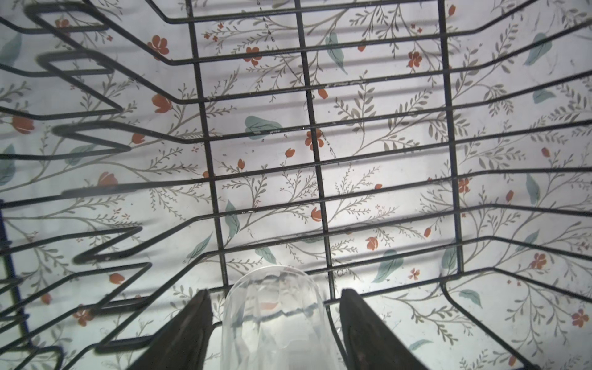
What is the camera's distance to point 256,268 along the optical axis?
0.179 metres

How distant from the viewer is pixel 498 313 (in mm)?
198

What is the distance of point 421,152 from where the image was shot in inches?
7.21

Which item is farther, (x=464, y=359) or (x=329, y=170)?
(x=464, y=359)

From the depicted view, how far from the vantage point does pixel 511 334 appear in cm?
20.0

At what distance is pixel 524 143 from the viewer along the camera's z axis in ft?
0.621

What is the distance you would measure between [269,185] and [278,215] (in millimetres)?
26

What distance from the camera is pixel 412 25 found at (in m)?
0.176

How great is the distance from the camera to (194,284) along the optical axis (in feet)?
0.578

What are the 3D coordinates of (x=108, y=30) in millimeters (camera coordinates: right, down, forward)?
(-131, -111, 160)

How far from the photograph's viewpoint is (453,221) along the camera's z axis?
189mm

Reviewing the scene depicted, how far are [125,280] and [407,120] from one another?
0.884ft

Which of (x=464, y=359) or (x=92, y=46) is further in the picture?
(x=464, y=359)

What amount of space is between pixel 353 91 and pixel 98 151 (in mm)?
212

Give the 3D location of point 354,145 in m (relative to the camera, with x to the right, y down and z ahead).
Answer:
(0.065, -0.031, 0.178)

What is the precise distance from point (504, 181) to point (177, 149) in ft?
0.957
